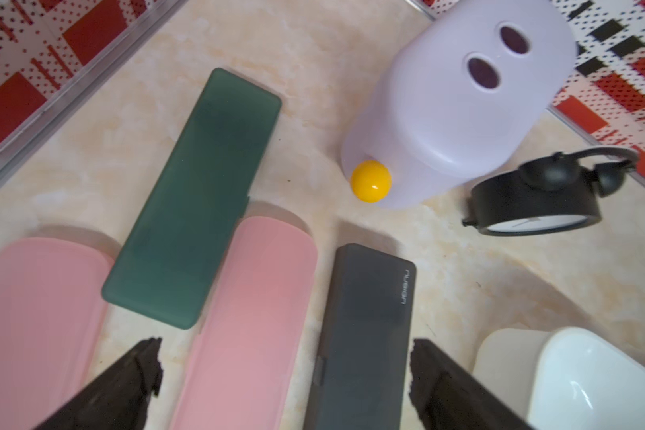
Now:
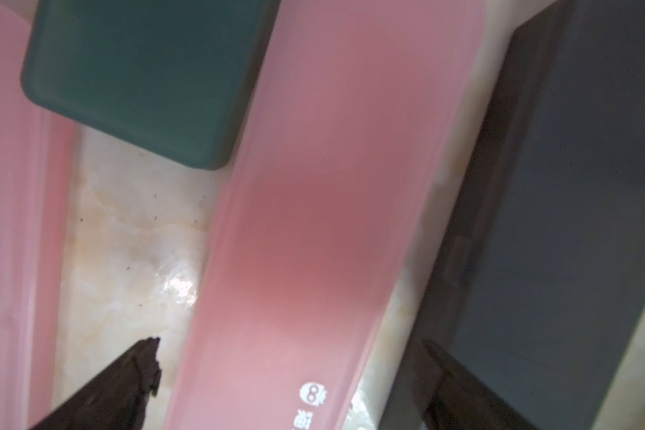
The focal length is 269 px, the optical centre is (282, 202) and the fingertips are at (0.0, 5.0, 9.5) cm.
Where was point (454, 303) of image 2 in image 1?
[317, 396]
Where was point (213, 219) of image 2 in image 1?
[187, 355]
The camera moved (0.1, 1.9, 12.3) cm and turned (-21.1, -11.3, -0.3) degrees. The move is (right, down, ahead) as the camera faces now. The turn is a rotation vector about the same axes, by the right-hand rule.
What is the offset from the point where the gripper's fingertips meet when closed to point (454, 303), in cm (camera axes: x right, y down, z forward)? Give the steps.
In image 1: (317, 396)
Lens distortion: small
Without the rotation = (317, 396) rotated by (21.1, 11.3, 0.3) degrees = (362, 277)
Parallax in x = 362 - 454 = -92 px
Pixels from centre = 362 - 282 = 80 px
Depth = (focal length × move right - pixels from centre × move ahead) / parallax = (269 × 0.1 - 80 × 12.3) / (-92) = (26.9 - 984) / (-92) = -957.1 / (-92) = 10.4 cm
Right of the camera ≈ 6.6 cm
Down from the camera ≈ 3.7 cm
From the fingertips = (right, down, depth) - fingertips = (6.6, 3.7, 10.4) - (0.0, 5.0, 9.5) = (6.6, -1.3, 0.9) cm
Between the fingers? no
